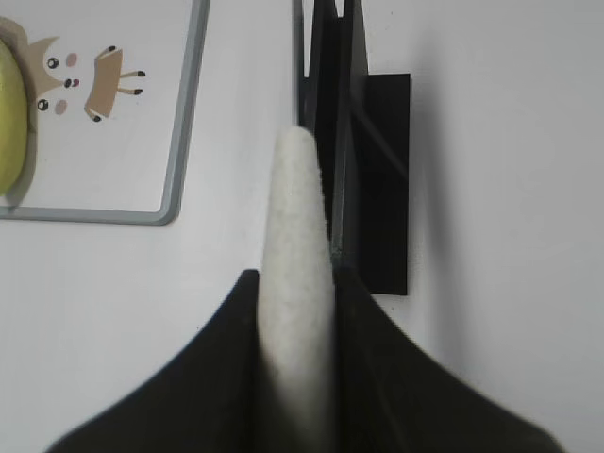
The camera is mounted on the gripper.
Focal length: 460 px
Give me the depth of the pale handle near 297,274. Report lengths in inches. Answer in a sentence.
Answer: From the viewpoint of this photo, the pale handle near 297,274 is 4in away.
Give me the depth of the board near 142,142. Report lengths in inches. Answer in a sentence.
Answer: From the viewpoint of this photo, the board near 142,142 is 14in away.
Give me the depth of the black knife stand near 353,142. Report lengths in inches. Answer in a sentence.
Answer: From the viewpoint of this photo, the black knife stand near 353,142 is 9in away.
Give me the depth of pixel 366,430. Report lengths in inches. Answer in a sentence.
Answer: From the viewpoint of this photo, pixel 366,430 is 3in away.
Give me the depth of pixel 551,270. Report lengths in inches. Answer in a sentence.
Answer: From the viewpoint of this photo, pixel 551,270 is 11in away.
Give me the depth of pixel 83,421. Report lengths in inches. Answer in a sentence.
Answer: From the viewpoint of this photo, pixel 83,421 is 13in away.
